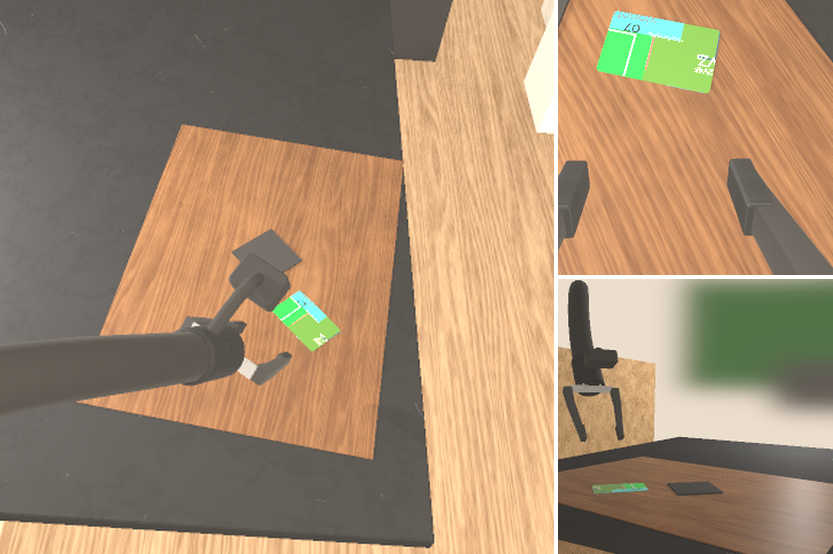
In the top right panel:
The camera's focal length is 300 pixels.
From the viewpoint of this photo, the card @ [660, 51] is 8.7 in away.
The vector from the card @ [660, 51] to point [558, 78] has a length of 3.1 in.
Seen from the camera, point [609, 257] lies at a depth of 7.4 in.
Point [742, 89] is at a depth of 8.7 in.
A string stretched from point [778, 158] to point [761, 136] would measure 0.7 in.
